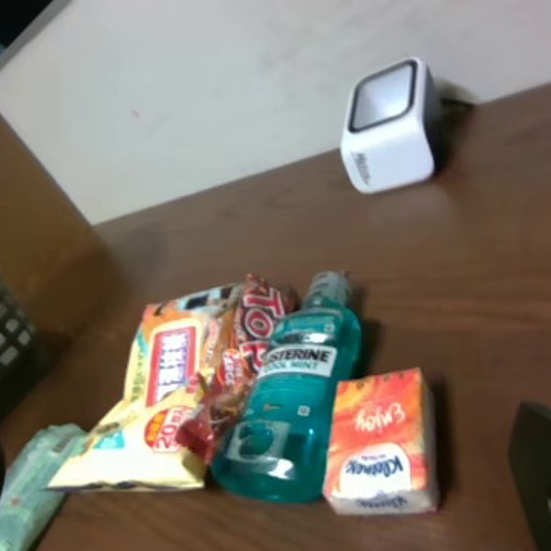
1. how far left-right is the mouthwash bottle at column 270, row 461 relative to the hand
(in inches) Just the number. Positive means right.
+0.5
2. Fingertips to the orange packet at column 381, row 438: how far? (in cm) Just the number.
17.9
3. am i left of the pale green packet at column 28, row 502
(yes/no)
no
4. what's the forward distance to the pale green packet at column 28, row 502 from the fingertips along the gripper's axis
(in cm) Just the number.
20.2
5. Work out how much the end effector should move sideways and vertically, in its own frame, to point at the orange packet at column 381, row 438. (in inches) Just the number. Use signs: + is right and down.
[+2.7, +4.3]
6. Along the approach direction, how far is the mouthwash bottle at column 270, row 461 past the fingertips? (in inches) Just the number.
5.3
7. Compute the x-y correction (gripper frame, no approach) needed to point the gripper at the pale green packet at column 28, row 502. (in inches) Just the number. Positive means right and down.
[-6.7, +9.9]
